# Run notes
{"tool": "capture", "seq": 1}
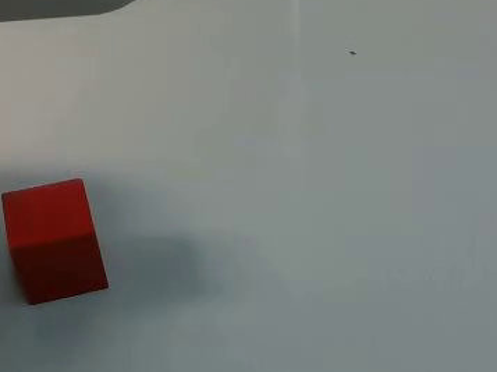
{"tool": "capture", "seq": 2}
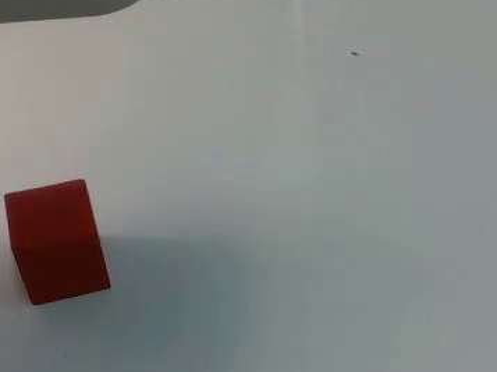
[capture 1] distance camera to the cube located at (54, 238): 479mm.
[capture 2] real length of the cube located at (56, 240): 67mm.
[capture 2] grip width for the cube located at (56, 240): 48mm.
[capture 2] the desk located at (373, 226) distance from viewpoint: 542mm.
